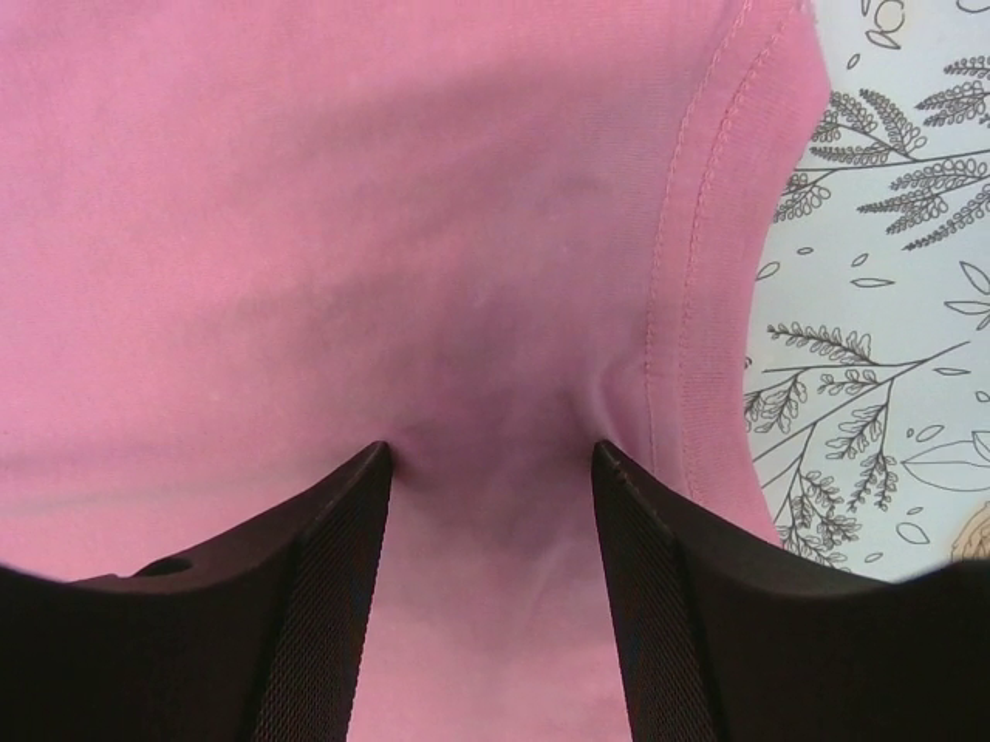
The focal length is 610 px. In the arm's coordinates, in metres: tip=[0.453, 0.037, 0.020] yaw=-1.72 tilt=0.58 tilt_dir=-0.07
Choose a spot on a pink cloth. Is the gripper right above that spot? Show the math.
Pink cloth: at (455, 231)
Spot straight below the gripper: (490, 449)
Offset right in the picture: about -0.008 m
Offset up in the picture: about 0.053 m
Picture right, in the arm's axes = (cos(yaw), sin(yaw)) = (cos(-1.72), sin(-1.72)) = (-0.149, -0.989)
Picture up, in the arm's axes = (-sin(yaw), cos(yaw)) = (0.989, -0.149)
Move = offset right * picture right + offset up * picture up = -0.008 * (-0.149, -0.989) + 0.053 * (0.989, -0.149) = (0.054, 0.000) m
Goal = tip + move = (0.453, 0.037) + (0.054, 0.000) = (0.507, 0.037) m
Length of the move = sqrt(0.054^2 + 0.000^2) = 0.054 m
Lined up (within 0.02 m)? 0.054 >= 0.02, so no
